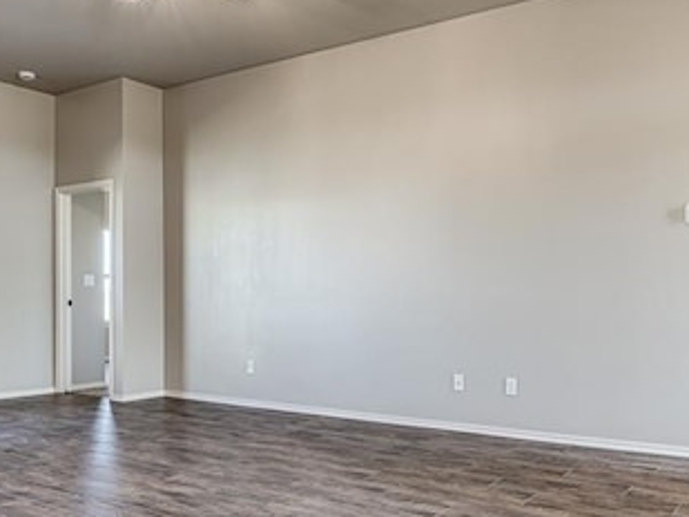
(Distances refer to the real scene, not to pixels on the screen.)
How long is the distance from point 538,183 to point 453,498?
2.33 m

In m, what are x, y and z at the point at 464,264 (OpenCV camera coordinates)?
(0.90, 0.05, 4.98)

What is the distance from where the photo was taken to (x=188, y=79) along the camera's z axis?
6.76 meters

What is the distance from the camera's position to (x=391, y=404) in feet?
17.4

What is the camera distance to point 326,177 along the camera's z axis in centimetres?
583

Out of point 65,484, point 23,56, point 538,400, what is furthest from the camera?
point 23,56

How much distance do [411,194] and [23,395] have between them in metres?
4.46

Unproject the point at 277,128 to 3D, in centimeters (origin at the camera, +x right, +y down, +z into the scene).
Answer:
(-57, -114, 620)

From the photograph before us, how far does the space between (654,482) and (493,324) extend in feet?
5.38

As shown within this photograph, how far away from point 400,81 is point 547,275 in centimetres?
196

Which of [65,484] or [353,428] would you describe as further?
[353,428]

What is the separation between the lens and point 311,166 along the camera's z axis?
594 centimetres

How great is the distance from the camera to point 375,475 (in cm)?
378

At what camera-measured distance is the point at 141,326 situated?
22.3 ft

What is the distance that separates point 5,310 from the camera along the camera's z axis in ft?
22.6

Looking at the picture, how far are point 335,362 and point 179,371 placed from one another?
6.58 feet

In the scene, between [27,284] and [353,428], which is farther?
[27,284]

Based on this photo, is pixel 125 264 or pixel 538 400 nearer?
pixel 538 400

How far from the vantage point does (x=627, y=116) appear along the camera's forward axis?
4332 mm

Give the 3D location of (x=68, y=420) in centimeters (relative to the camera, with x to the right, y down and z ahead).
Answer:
(-224, 134, 568)

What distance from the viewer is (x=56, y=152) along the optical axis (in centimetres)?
734

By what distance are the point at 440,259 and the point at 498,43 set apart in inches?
63.0

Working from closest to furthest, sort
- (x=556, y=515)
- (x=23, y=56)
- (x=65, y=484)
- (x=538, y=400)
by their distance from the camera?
(x=556, y=515) → (x=65, y=484) → (x=538, y=400) → (x=23, y=56)
